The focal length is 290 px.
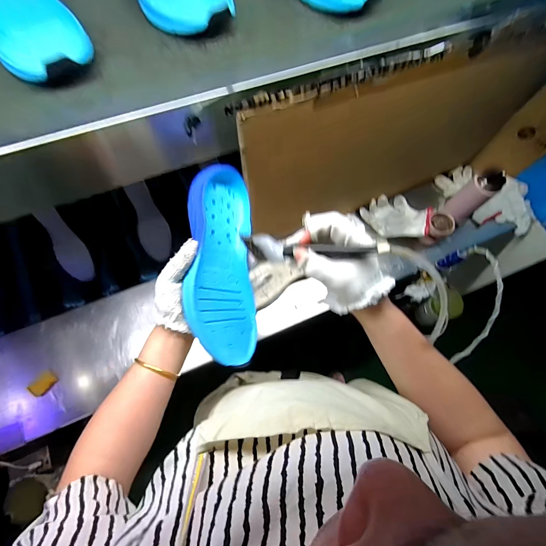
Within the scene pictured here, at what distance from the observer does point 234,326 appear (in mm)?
392

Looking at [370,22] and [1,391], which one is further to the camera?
[1,391]

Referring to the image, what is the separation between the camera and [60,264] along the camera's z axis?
741mm

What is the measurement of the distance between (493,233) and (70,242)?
1139 mm

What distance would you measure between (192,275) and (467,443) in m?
0.348

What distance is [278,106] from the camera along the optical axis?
406mm

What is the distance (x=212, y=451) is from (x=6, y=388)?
671 millimetres

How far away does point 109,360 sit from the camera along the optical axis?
2.097ft

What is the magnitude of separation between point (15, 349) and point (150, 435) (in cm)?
53.8

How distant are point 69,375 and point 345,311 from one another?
64.2cm

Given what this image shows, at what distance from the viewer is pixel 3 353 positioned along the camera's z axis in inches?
25.51

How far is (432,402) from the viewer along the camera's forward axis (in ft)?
0.997

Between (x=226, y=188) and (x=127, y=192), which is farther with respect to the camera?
(x=127, y=192)

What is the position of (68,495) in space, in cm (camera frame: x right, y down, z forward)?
(-19.4, 21.2, 26.1)

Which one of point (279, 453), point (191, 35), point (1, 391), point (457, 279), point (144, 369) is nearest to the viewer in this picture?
point (279, 453)

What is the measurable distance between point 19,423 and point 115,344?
9.44 inches

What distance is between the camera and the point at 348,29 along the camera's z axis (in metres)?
0.425

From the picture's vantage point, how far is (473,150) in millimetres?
825

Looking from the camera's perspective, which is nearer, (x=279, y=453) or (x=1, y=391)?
(x=279, y=453)

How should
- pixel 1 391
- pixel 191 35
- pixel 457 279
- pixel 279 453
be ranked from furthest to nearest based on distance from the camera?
pixel 457 279 > pixel 1 391 > pixel 191 35 > pixel 279 453

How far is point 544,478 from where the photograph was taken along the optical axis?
0.763 ft

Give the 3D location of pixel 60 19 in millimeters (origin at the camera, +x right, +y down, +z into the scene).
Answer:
(-257, -303, 368)

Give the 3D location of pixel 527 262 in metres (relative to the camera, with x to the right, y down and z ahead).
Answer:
(0.785, -0.030, 0.899)
